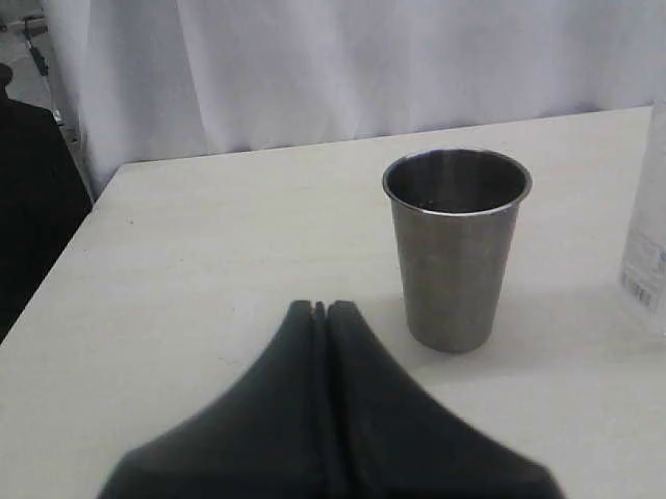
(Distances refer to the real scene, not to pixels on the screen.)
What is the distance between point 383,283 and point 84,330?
242 millimetres

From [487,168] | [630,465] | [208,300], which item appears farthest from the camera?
[208,300]

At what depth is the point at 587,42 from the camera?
2.072 ft

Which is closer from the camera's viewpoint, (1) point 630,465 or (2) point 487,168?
(1) point 630,465

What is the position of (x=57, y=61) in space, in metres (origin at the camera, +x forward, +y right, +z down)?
(0.616, -0.325, -0.196)

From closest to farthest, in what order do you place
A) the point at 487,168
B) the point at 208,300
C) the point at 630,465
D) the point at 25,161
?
the point at 630,465
the point at 487,168
the point at 208,300
the point at 25,161

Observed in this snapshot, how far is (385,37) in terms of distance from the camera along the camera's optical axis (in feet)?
2.007

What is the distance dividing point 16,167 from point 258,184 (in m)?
0.247

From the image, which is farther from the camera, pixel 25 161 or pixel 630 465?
pixel 25 161

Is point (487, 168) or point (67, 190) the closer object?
point (487, 168)

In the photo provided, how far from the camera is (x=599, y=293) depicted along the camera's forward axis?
38.6 centimetres

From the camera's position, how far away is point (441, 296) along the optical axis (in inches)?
12.72

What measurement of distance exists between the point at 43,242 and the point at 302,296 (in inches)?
12.26

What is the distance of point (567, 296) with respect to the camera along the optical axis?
0.386 m

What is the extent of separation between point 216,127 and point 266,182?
12.2 centimetres

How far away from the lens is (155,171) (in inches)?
25.87

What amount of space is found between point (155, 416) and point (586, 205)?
41.0 cm

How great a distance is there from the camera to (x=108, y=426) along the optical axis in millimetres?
331

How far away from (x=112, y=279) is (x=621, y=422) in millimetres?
407

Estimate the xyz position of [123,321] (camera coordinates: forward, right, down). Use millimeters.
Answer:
(415, -167, 77)

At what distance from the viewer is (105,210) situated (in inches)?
22.88

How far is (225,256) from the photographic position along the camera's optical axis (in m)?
0.477

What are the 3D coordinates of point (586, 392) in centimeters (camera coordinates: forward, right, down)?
(31.6, 15.6, 10.1)
